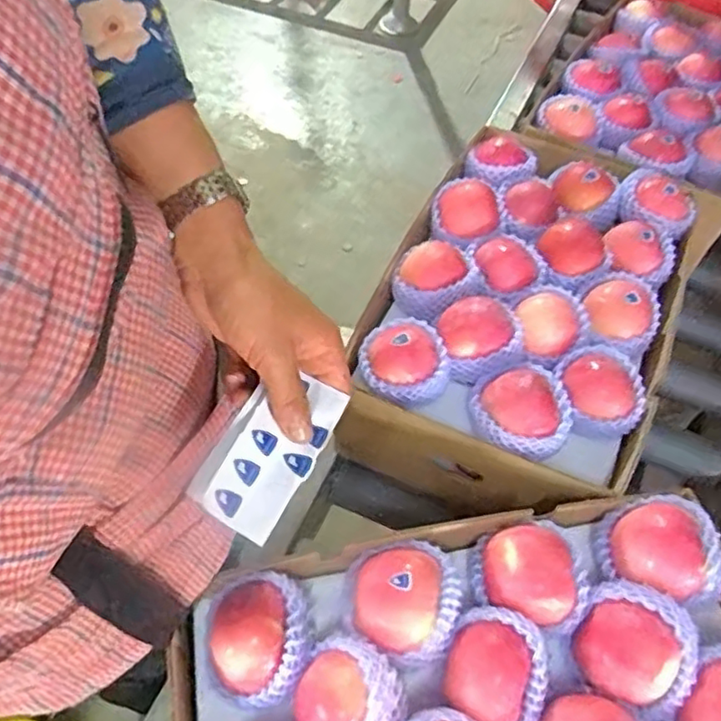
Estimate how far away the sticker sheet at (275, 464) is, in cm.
37.7
